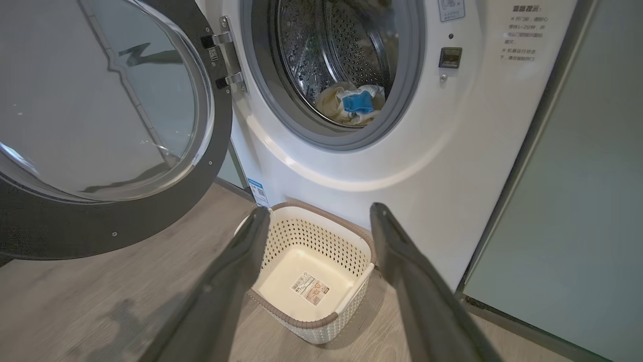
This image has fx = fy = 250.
The picture puts the clothes @ [351, 102] at a depth of 54.3 cm.
From the viewpoint of this photo, the spot at [117, 80] is 38.2 cm away.
The estimated depth of the spot at [303, 285] from the camera is 57.7 cm.
